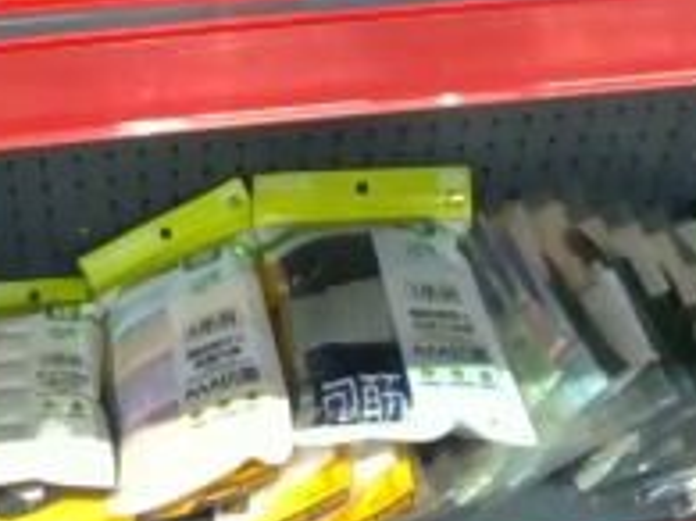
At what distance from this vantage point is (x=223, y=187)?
83.0 centimetres

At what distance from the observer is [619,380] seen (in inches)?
30.62

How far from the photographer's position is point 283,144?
84.4 cm

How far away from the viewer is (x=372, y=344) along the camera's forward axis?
721 mm

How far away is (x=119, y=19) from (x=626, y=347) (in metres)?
0.484

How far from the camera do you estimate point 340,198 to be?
835 millimetres

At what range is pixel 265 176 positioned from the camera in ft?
2.775

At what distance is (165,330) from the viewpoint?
2.513ft

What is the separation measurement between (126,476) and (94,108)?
13.94 inches

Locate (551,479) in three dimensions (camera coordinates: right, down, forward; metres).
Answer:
(0.119, 0.135, 0.757)

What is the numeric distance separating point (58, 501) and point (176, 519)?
7.5cm

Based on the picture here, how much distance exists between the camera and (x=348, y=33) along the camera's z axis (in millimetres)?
433

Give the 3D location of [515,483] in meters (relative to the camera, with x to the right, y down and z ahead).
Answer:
(0.094, 0.133, 0.729)

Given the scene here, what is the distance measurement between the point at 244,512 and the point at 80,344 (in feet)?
0.540

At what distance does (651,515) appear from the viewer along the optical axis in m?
0.747

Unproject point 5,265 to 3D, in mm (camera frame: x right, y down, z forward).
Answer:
(-254, 4, 837)
